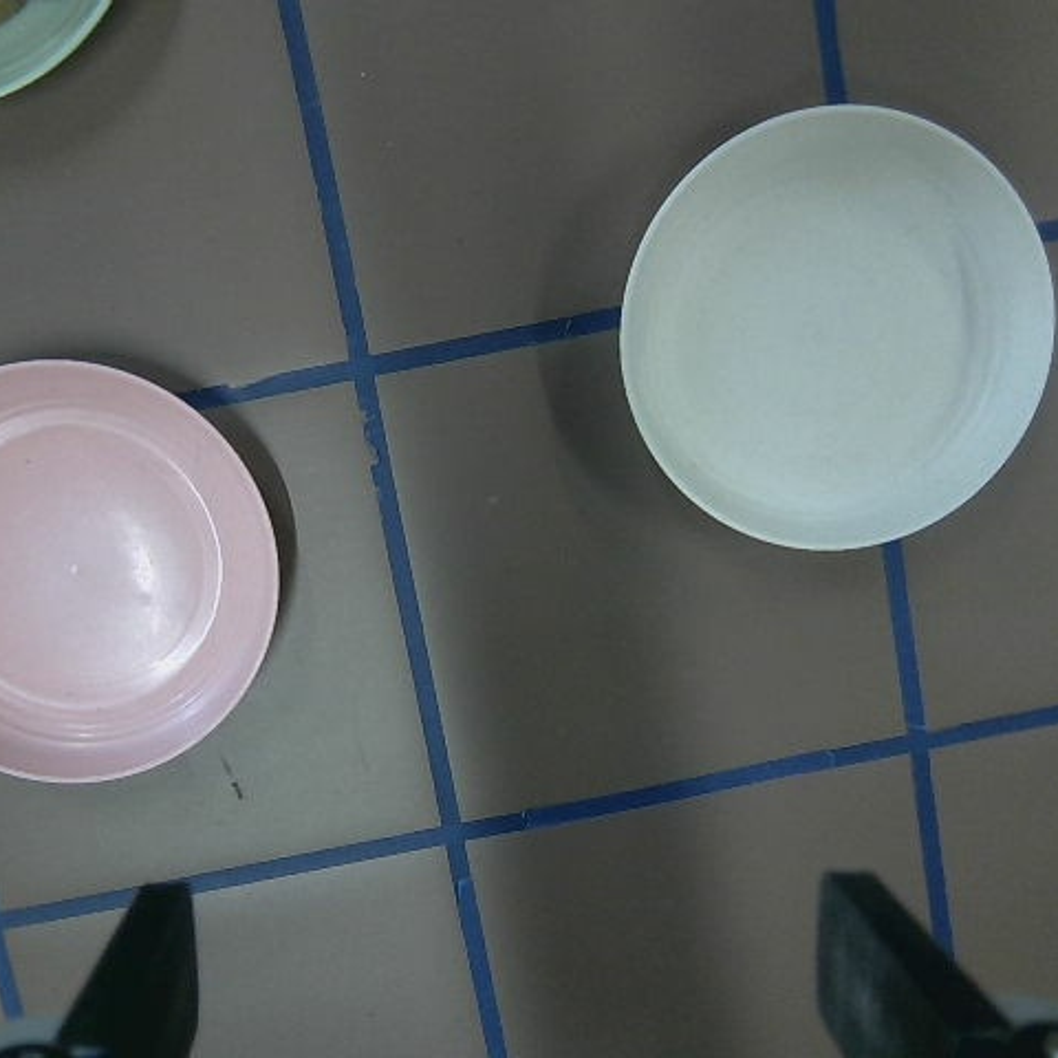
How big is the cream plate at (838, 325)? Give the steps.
True size ≈ 20.1 cm
Opposite edges: (837, 104), (837, 549)
Size in pixels = 549 − 104 = 445 px
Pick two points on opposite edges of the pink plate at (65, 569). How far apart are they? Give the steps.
True size ≈ 20.8 cm
Opposite edges: (62, 362), (62, 783)
Size in pixels = 783 − 362 = 421 px
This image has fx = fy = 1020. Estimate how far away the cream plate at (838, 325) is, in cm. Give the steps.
Depth = focal length × true size / size in pixels = 1020 × 20.1 / 445 = 46.1 cm
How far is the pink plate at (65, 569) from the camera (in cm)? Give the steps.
Depth = focal length × true size / size in pixels = 1020 × 20.8 / 421 = 50.4 cm
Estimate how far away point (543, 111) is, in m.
0.480
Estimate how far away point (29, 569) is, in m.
0.504
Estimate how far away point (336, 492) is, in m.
0.504
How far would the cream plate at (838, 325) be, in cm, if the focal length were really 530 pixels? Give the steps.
Depth = focal length × true size / size in pixels = 530 × 20.1 / 445 = 23.9 cm
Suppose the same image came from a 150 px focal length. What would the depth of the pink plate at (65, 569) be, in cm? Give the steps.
Depth = focal length × true size / size in pixels = 150 × 20.8 / 421 = 7.4 cm
